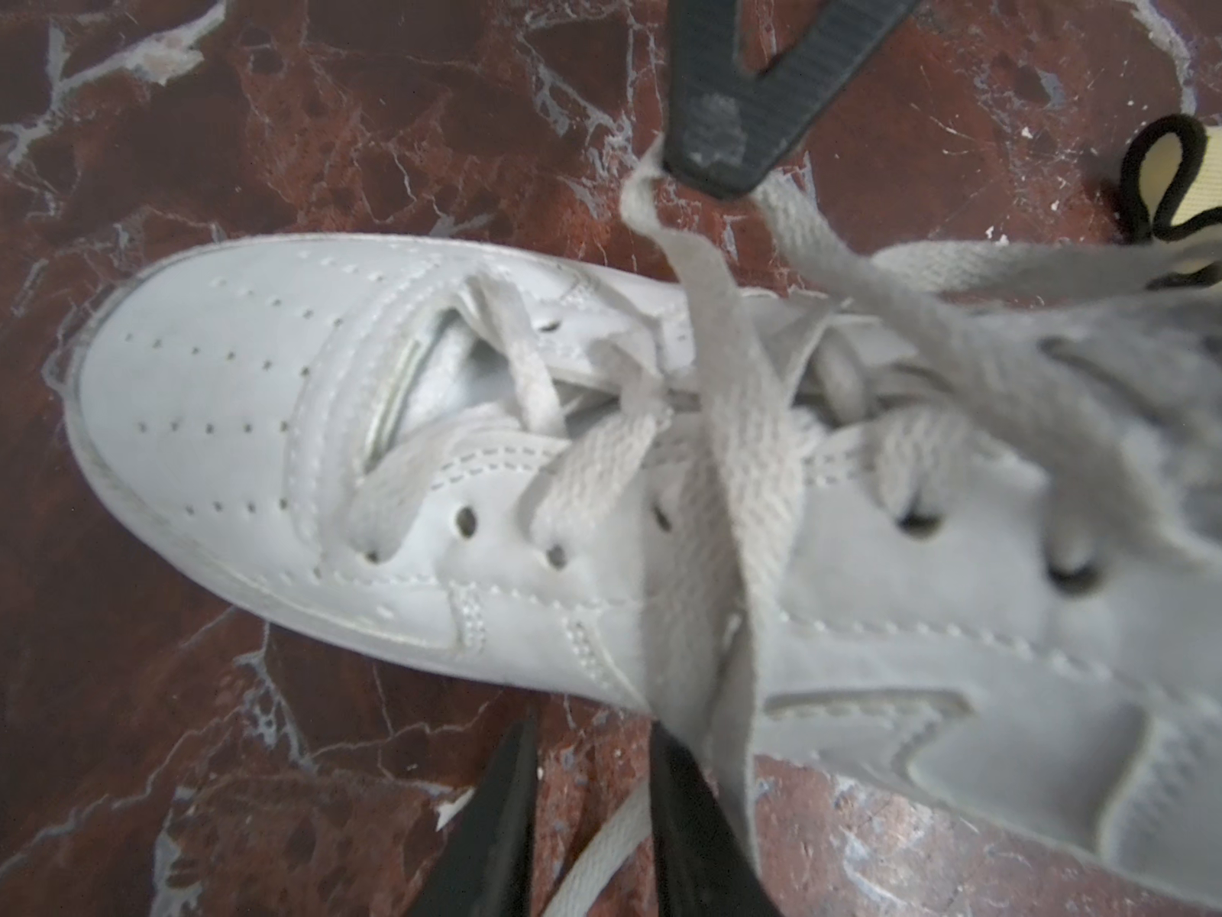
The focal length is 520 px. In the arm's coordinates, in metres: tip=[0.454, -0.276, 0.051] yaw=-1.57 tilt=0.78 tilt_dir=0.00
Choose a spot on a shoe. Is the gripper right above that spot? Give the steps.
Shoe: at (498, 604)
Spot straight below the gripper: (588, 720)
Error right in the image ≈ -0.013 m
Error up in the image ≈ 0.023 m
Image right, in the arm's axes = (cos(yaw), sin(yaw)) = (cos(-1.57), sin(-1.57)) = (0.001, -1.000)
Image up, in the arm's axes = (-sin(yaw), cos(yaw)) = (1.000, 0.001)
Move = error right * image right + error up * image up = -0.013 * (0.001, -1.000) + 0.023 * (1.000, 0.001) = (0.023, 0.013) m
New position = tip + move = (0.454, -0.276) + (0.023, 0.013) = (0.477, -0.263) m
Distance to move = sqrt(0.023^2 + 0.013^2) = 0.026 m
Lined up (within 0.02 m)? 0.026 >= 0.02, so no
